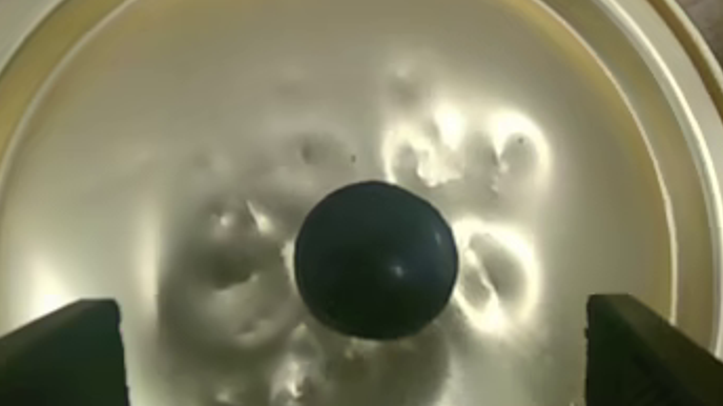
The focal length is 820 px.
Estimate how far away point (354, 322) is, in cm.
13.1
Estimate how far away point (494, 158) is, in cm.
16.1
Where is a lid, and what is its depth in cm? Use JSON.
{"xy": [255, 26], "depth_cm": 16.0}
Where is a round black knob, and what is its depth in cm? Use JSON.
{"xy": [377, 257], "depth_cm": 12.7}
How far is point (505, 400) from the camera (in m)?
0.154
